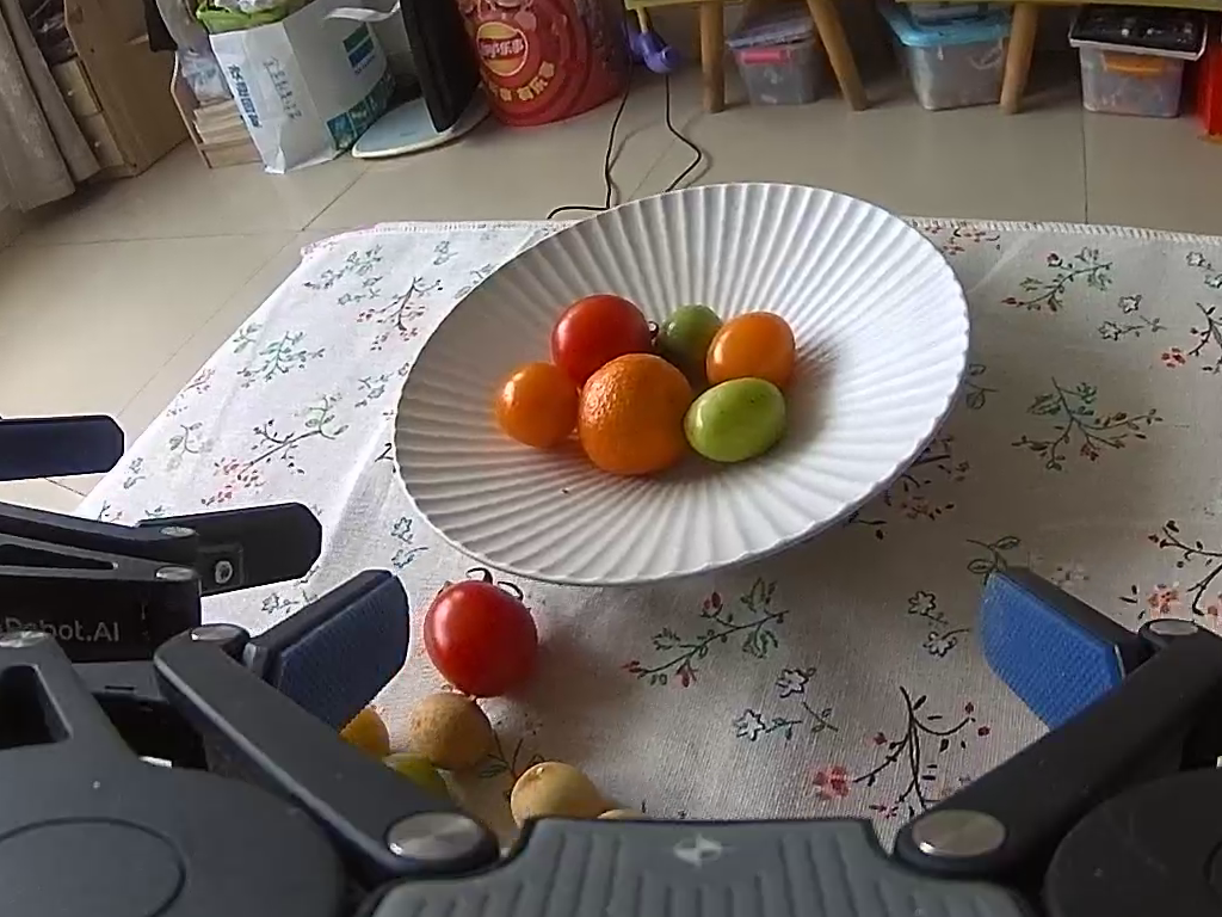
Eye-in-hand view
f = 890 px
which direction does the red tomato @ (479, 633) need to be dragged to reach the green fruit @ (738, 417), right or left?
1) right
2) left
1)
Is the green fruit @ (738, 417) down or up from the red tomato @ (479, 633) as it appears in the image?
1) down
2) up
2)
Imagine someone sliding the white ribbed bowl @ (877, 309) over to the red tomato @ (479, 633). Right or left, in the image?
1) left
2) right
1)
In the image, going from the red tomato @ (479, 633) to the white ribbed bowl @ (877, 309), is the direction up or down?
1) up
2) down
1)
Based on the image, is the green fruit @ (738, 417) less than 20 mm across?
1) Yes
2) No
2)
